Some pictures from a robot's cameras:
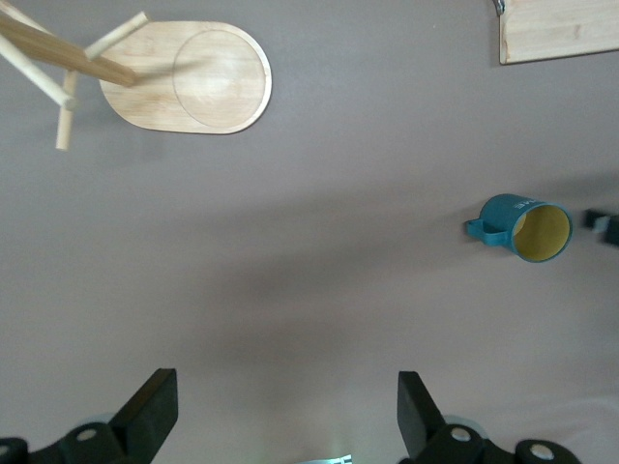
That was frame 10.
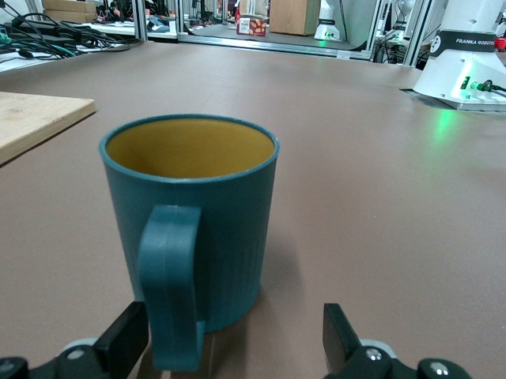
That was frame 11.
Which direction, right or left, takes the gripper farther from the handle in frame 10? left
